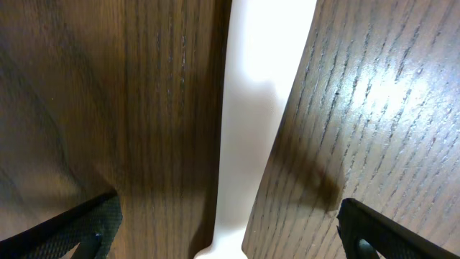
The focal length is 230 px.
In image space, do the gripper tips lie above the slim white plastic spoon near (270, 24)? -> no
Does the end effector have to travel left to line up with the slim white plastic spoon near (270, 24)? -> no
